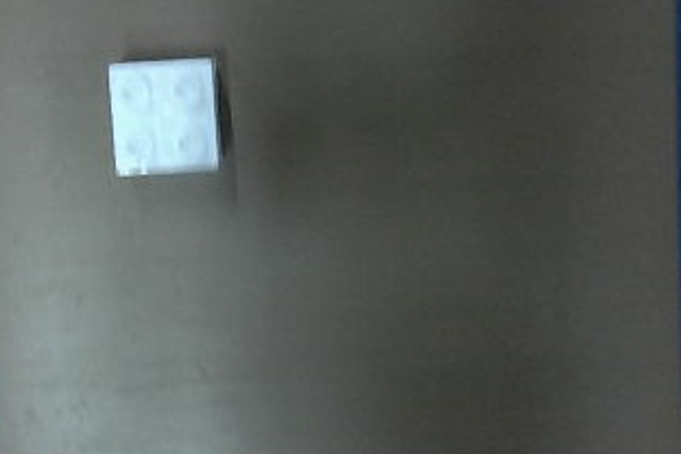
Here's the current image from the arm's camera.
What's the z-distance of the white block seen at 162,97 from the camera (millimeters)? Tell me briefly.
The white block seen at 162,97 lies at roughly 319 millimeters from the camera.
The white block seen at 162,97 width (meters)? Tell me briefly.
Width-wise, the white block seen at 162,97 comes in at 0.033 meters.
